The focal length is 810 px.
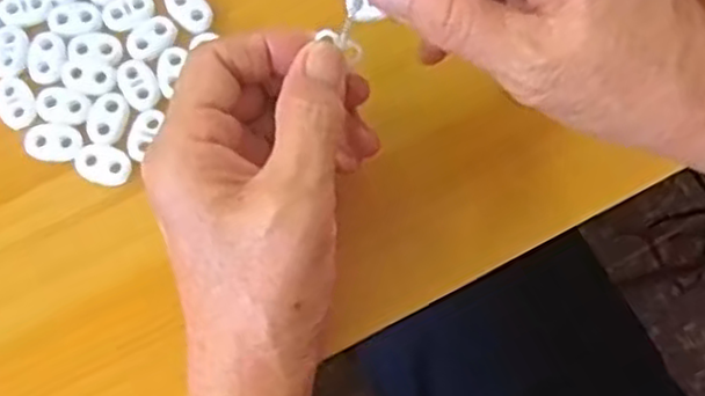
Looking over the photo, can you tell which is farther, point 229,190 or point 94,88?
point 94,88

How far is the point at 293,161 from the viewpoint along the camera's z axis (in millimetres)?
256

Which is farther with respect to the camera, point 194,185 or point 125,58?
point 125,58

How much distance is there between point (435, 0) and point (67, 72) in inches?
6.25

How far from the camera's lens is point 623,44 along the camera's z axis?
253 mm

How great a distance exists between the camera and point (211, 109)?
0.888 feet

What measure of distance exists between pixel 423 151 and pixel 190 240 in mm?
117

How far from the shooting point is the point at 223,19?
0.346 m

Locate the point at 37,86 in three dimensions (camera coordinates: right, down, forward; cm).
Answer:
(-13.1, -4.6, 32.6)

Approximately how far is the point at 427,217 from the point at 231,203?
108mm

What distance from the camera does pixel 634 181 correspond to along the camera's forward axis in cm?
33.8

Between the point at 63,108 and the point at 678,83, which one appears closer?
the point at 678,83

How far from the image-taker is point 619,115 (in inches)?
10.52

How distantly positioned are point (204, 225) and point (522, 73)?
11.4 centimetres

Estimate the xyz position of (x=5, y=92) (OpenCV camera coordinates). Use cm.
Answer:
(-14.4, -4.4, 32.3)

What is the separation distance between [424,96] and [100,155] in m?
0.136

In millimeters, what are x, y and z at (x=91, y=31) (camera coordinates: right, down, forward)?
(-111, -71, 333)

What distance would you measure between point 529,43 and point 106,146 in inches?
6.75

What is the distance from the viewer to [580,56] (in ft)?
0.842

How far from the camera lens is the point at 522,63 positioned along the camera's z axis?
263 millimetres

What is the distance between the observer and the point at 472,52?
10.55 inches
